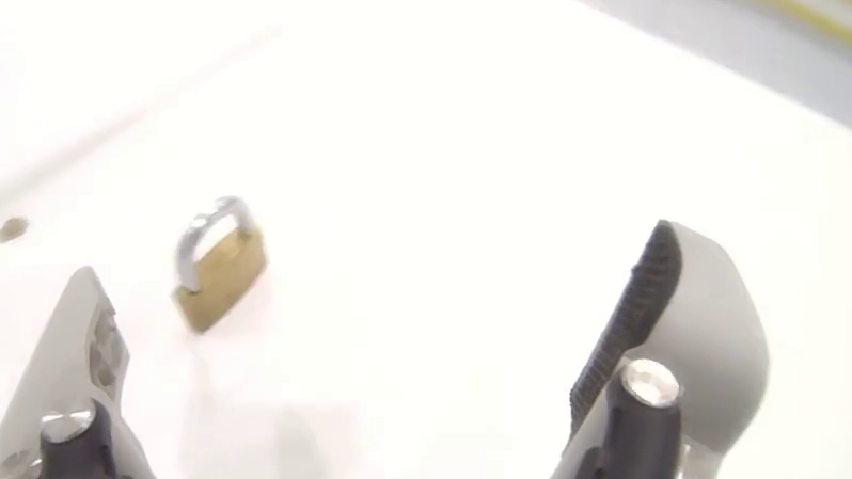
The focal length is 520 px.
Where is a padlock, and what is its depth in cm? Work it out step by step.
Pixel: (225, 273)
Edges: (176, 302), (252, 221)
Span in pixels = sqrt((252 - 176)^2 + (302 - 221)^2) = 111 px
True span: about 4.6 cm
Depth = focal length * true span / span in pixels = 520 * 4.6 / 111 = 21.5 cm
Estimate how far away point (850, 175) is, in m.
0.315
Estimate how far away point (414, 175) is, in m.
0.281
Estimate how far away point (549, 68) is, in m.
0.333
